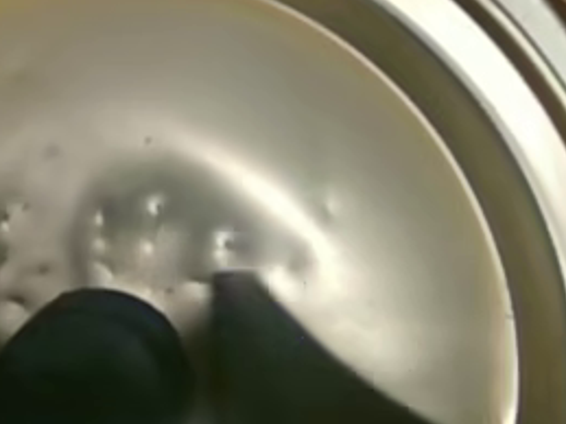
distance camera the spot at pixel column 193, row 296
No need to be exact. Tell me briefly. 13 cm.
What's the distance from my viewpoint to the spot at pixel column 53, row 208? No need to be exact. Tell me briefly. Estimated at 13 cm.
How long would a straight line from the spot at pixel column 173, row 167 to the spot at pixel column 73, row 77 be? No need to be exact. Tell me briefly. About 2 cm, straight-line.
